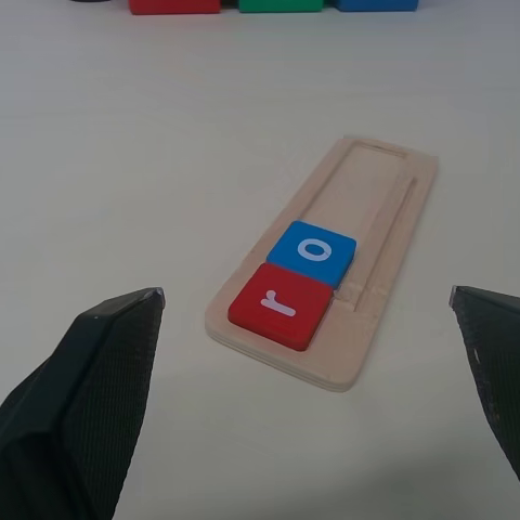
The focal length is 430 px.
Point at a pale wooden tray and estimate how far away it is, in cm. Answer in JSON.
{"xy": [366, 192], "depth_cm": 23.2}
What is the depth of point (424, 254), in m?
0.21
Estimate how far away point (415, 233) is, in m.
0.22
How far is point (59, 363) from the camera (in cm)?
6.6
